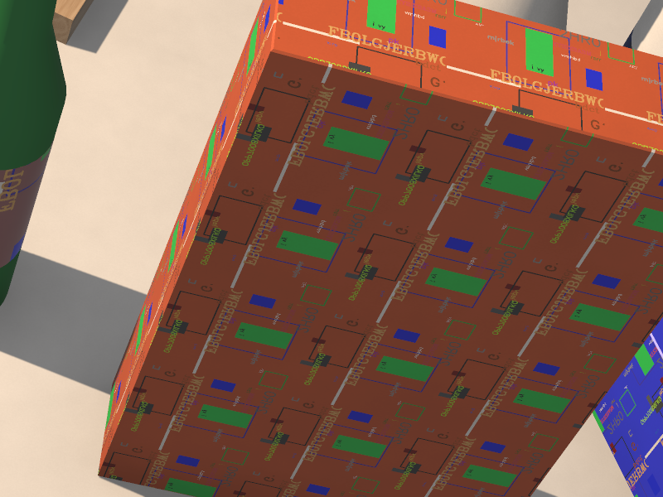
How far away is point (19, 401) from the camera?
2.924 ft

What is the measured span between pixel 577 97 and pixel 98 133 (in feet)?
1.214

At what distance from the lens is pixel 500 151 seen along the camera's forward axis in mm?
701

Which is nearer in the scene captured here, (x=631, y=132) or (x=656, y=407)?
(x=631, y=132)

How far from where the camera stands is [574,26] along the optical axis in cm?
117.7

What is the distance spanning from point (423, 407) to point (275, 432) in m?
0.068

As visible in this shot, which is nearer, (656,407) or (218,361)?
(218,361)

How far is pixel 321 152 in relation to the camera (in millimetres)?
707

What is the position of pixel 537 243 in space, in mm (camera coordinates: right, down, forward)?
(79, -2, 739)

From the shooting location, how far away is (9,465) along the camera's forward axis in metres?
0.869

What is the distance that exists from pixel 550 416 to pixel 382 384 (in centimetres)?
7.4

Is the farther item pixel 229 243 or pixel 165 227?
pixel 165 227

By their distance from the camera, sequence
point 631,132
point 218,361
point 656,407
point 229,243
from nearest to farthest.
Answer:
point 631,132 → point 229,243 → point 218,361 → point 656,407

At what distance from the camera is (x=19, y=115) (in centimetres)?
80.1

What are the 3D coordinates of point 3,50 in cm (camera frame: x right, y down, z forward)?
(-13.2, -8.0, 78.3)

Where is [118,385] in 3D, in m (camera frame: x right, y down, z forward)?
(-0.097, 0.063, 0.885)

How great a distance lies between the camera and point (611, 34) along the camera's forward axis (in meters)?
1.184

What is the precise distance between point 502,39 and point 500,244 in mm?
82

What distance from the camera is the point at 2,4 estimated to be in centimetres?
76.8

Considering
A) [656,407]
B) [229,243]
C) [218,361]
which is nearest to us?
[229,243]

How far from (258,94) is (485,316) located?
0.149 metres

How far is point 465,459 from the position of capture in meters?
0.853
